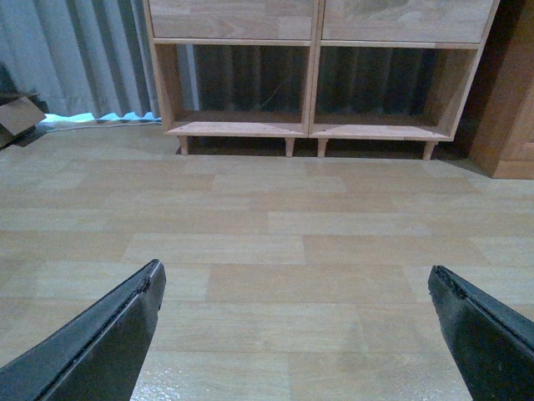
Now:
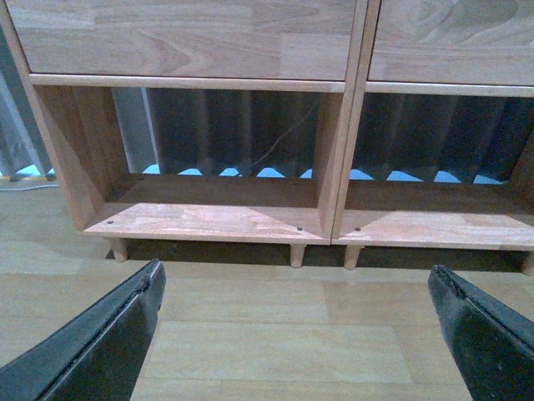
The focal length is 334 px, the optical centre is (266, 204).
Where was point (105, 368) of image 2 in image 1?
on the gripper
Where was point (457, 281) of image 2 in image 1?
on the gripper
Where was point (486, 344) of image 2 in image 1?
on the gripper
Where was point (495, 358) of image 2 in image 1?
on the gripper
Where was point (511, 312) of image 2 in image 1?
on the gripper
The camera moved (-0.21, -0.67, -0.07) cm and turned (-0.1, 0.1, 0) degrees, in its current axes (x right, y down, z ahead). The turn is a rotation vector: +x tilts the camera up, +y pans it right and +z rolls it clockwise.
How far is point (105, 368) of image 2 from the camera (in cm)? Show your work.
In image 1: it moves with the camera, so can't triangulate
Depth by eye ≈ 7.2 cm
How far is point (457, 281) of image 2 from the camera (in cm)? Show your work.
In image 1: it moves with the camera, so can't triangulate
Depth by eye ≈ 8.9 cm
